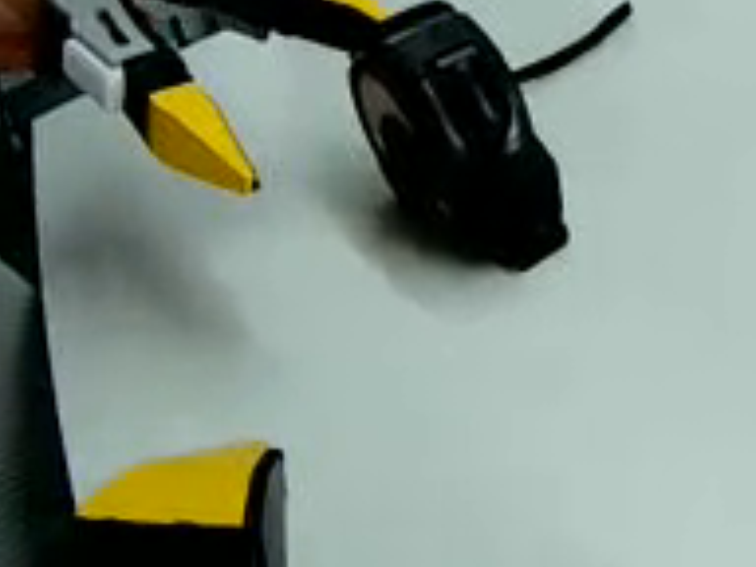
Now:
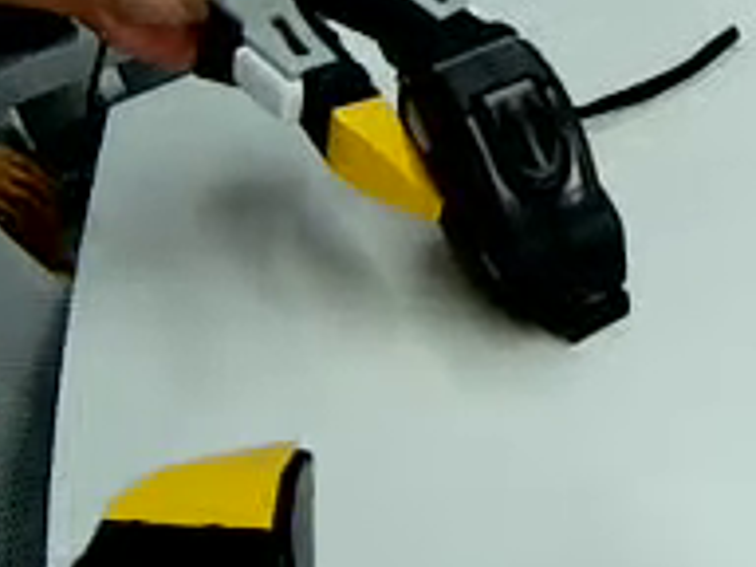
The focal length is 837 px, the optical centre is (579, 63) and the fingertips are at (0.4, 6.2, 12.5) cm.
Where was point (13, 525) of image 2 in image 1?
[28, 517]
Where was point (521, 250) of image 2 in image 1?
[469, 195]
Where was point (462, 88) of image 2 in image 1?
[415, 56]
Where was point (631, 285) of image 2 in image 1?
[568, 220]
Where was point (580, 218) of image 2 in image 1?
[520, 164]
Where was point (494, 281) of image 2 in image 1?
[447, 225]
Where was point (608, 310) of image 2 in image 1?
[552, 240]
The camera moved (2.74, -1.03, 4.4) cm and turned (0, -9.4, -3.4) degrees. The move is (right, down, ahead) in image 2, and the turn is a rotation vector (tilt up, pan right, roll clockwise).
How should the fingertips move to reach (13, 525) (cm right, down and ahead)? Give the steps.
Same point in image 1: (28, 517)
Lens distortion: too large to triangulate
Depth ≈ 21.0 cm
Right of the camera ≈ -19.9 cm
Down from the camera ≈ 16.3 cm
From the fingertips = (right, down, depth) - fingertips = (-19.9, 16.3, 21.0) - (0.4, 6.2, 12.5) = (-20.3, 10.1, 8.5) cm
Would the fingertips close on that exact spot? no
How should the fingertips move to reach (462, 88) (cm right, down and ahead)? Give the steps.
Same point in image 1: (415, 56)
Lens distortion: small
With the camera's turn undone = (415, 56) rotated by (0, 9.4, 3.4) degrees = (555, 51)
Disparity in x = 555 - 462 = 93 px
Pixels from centre = 555 - 579 = -24 px
Depth = (focal length * move right - pixels from centre * move ahead) / disparity = (837 * 2.74 - (-24) * 4.4) / 93 = (2293.38 - (-105.6)) / 93 = 2398.98 / 93 = 25.8 cm
Right of the camera = (x - centre x) * depth / focal length = (462 - 579) * 25.8 / 837 = -3.6 cm
Down from the camera = (y - centre y) * depth / focal length = (88 - 63) * 25.8 / 837 = 0.8 cm
From the fingertips = (right, down, depth) - fingertips = (-3.6, 0.8, 25.8) - (0.4, 6.2, 12.5) = (-4.0, -5.4, 13.3) cm
Would the fingertips close on that exact spot? no
